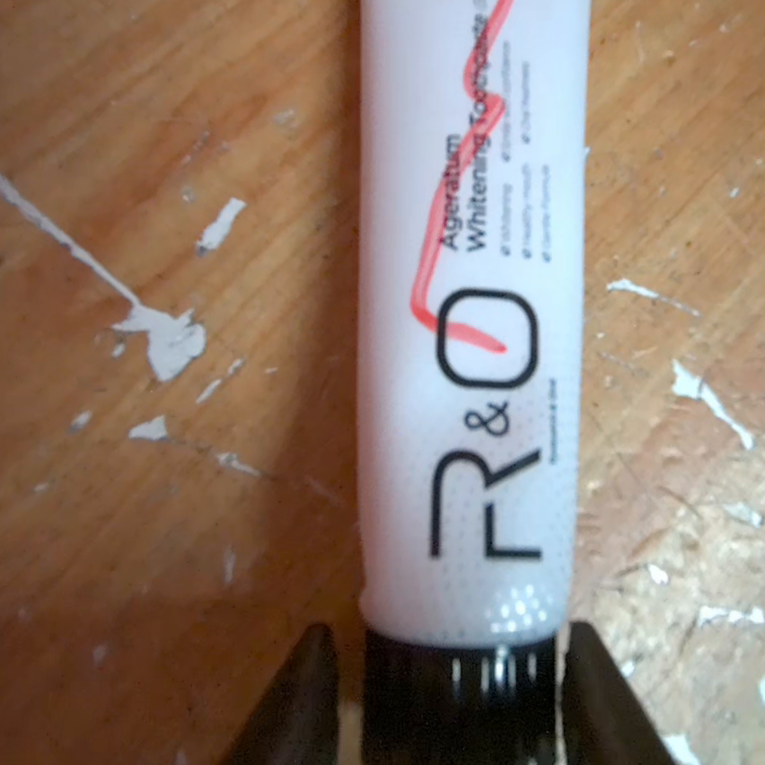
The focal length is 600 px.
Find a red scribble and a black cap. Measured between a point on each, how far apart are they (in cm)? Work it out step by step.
Red scribble: at (470, 97), depth ≈ 9.5 cm
Black cap: at (455, 721), depth ≈ 7.9 cm
Offset across the image ≈ 8.2 cm
Depth offset = 9.5 − 7.9 = 1.6 cm
Distance = √(offset across the image² + depth offset²) = √(8.2² + 1.6²) = 8.4 cm
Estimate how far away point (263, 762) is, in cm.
6.8
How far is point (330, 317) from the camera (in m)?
0.11
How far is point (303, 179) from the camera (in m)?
0.11
